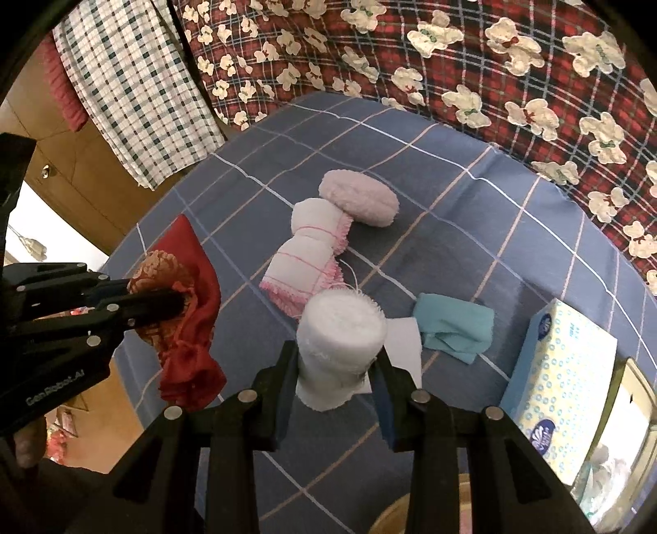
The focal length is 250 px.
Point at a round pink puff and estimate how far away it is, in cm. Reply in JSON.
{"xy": [359, 197], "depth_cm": 19.4}
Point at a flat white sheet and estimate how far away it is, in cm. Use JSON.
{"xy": [405, 343], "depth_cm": 16.7}
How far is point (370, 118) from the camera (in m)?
0.34
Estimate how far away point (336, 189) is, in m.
0.20
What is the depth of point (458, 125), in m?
0.29
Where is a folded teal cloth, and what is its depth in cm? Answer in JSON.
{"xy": [452, 329], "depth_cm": 18.1}
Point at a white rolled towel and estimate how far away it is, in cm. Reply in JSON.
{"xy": [341, 341], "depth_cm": 8.9}
